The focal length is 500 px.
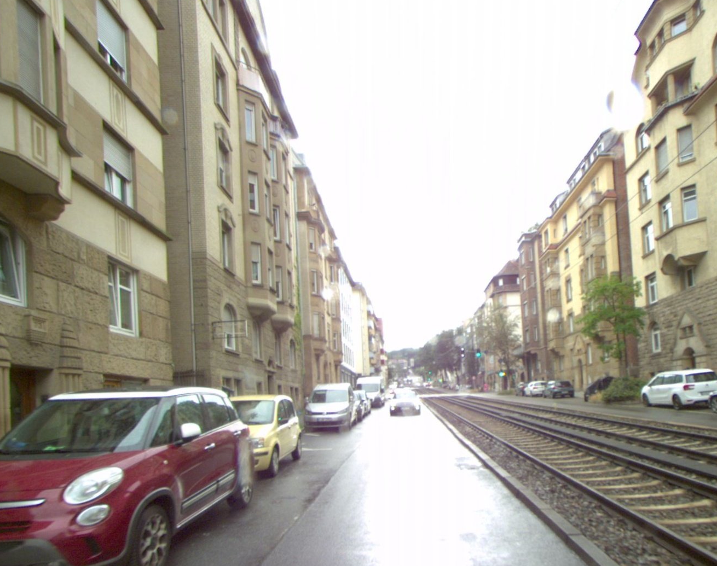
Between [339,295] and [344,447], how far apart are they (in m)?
36.9

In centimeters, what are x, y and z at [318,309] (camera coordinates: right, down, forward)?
(-295, 222, 3911)

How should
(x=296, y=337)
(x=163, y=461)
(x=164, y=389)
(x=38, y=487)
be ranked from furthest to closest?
(x=296, y=337)
(x=164, y=389)
(x=163, y=461)
(x=38, y=487)

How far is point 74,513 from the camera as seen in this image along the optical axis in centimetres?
370

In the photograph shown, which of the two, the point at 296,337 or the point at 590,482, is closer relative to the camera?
the point at 590,482

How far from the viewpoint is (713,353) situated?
24.2m

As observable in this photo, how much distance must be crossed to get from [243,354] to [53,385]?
1129 centimetres

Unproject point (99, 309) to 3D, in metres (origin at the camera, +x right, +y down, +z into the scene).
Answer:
(-5.74, 0.72, 11.93)

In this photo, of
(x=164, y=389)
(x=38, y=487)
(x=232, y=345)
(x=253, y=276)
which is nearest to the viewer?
(x=38, y=487)

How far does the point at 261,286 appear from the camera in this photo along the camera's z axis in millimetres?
23197

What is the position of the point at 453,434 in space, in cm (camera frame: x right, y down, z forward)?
(311, 493, 1548)

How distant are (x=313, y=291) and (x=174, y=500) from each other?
3473cm

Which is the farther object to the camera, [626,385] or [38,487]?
[626,385]

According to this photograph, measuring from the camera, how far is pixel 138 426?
6.86 meters

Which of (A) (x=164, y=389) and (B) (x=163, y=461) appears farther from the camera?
(A) (x=164, y=389)

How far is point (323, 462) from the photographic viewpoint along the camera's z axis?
36.3ft

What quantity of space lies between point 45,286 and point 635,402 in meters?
26.0

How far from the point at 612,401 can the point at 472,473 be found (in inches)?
822

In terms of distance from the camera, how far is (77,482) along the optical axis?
390 centimetres

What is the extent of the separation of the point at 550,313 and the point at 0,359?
5018 cm

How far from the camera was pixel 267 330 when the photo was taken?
2563 centimetres

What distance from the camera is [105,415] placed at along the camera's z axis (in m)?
4.95

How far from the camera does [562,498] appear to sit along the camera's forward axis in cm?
648
